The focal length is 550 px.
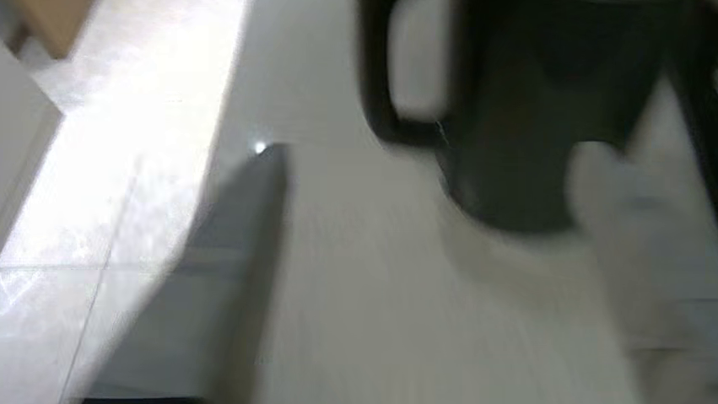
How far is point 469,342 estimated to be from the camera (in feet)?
1.218

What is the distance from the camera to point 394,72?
515mm

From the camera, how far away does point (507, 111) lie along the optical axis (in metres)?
0.314

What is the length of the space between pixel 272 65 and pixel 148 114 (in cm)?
138.9

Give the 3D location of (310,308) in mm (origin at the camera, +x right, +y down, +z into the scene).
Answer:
(-35, 77, 399)

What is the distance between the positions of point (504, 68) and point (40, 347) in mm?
1455

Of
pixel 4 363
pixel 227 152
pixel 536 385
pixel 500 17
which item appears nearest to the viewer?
pixel 500 17

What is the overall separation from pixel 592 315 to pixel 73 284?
143.2 cm

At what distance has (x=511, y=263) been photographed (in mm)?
397

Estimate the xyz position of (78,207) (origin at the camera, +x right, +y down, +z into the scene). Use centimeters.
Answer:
(-80.7, 1.7, 160.4)

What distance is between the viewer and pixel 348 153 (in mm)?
469

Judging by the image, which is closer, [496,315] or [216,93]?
[496,315]

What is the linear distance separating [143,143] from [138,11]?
70.1cm

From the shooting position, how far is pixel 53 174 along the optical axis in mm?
1683

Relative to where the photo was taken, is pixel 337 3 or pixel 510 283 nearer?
pixel 510 283

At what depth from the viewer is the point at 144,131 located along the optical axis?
5.723 feet

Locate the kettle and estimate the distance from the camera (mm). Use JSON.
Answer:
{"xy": [550, 72], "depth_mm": 279}

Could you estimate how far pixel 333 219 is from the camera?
17.14 inches
